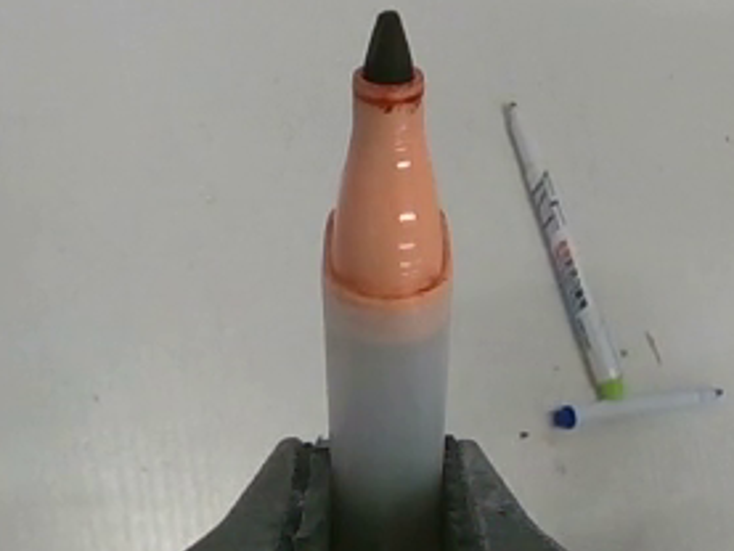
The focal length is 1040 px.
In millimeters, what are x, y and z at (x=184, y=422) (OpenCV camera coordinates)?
(-63, 51, 357)

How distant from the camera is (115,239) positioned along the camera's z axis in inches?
14.31

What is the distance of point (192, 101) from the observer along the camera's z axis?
0.388 meters

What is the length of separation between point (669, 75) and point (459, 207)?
0.139 m

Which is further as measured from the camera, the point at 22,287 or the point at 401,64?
the point at 22,287

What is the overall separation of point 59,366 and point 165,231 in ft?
0.200

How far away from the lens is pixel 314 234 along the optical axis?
39.5 centimetres

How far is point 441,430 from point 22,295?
253mm

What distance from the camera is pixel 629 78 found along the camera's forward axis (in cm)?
47.8

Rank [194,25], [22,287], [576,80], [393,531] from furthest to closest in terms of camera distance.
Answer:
1. [576,80]
2. [194,25]
3. [22,287]
4. [393,531]

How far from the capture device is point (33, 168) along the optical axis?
1.175ft

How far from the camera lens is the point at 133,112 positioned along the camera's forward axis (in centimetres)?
37.8

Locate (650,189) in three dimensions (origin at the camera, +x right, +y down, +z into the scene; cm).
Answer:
(12.7, -3.8, 46.6)

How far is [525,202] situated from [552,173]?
2.0 centimetres

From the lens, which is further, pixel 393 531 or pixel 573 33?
pixel 573 33

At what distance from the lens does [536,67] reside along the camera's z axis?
457 mm

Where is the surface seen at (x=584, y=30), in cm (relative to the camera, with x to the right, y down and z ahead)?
(9.8, -11.0, 47.3)

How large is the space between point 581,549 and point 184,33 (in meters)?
0.252

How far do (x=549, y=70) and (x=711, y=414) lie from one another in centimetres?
16.7

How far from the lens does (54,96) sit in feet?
1.205

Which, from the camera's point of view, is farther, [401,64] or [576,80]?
[576,80]

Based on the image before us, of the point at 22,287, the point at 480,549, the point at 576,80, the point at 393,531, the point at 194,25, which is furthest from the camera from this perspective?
the point at 576,80

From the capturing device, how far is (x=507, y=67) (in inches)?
17.74
